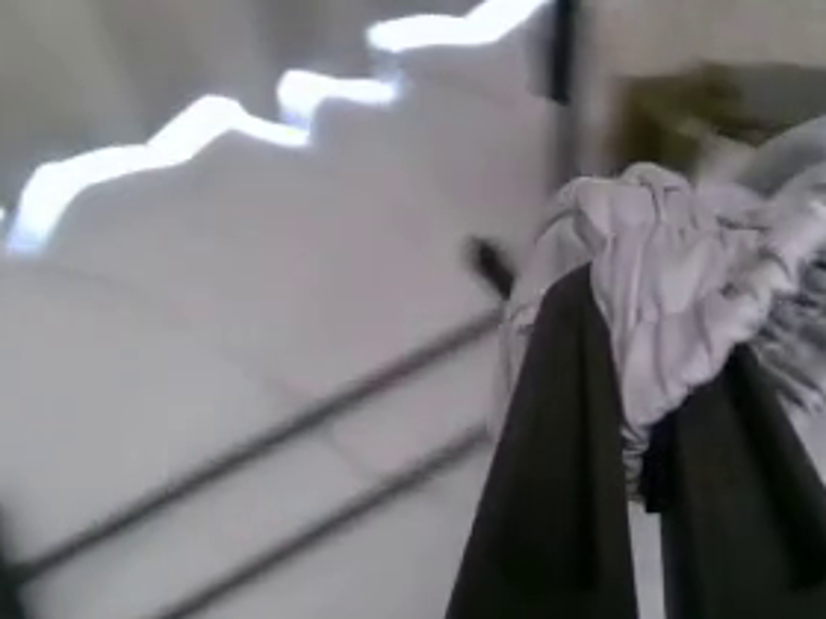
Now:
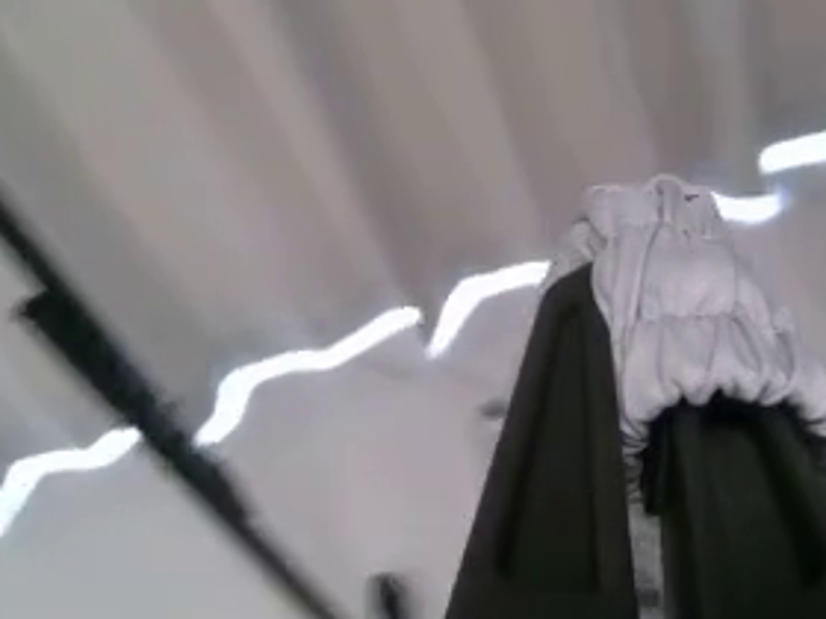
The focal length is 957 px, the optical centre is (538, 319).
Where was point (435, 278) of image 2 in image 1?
[10, 167]
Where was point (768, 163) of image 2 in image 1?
[380, 45]
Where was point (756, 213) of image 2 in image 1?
[372, 99]
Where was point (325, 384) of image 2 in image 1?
out of view
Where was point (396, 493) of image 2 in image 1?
out of view
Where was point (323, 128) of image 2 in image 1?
out of view
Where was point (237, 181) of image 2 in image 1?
out of view
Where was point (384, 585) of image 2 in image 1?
out of view
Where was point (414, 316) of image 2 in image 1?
out of view
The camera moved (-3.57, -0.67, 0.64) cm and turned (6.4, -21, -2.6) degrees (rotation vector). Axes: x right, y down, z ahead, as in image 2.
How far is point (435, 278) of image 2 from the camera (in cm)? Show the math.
In image 1: (10, 167)
Lens distortion: small
Without the rotation = (10, 167) rotated by (-6.4, 21, 2.6) degrees = (413, 274)
Disparity in x = 413 - 435 = -22 px
Pixels from centre = 413 - 538 = -125 px
Depth = (focal length * move right - pixels from centre * move ahead) / disparity = (957 * (-3.57) - (-125) * 0.64) / (-22) = (-3416.49 - (-80)) / (-22) = -3336.49 / (-22) = 151.7 cm
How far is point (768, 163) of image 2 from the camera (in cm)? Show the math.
In image 1: (380, 45)
Lens distortion: small
Without the rotation = (380, 45) rotated by (-6.4, 21, 2.6) degrees = (745, 158)
Disparity in x = 745 - 768 = -23 px
Pixels from centre = 745 - 538 = 207 px
Depth = (focal length * move right - pixels from centre * move ahead) / disparity = (957 * (-3.57) - 207 * 0.64) / (-23) = (-3416.49 - 132.48) / (-23) = -3548.97 / (-23) = 154.3 cm
